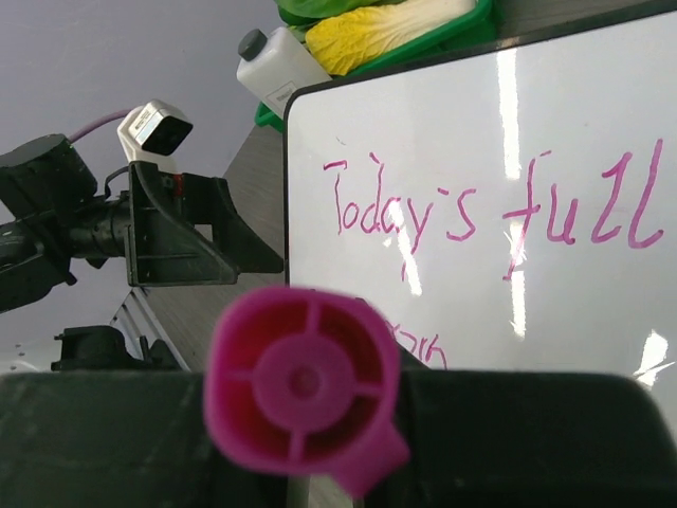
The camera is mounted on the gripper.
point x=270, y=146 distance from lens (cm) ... 70.6
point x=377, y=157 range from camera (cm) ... 26.3
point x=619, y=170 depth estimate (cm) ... 16.8
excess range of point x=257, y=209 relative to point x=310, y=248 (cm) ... 31.3
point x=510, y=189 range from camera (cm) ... 20.3
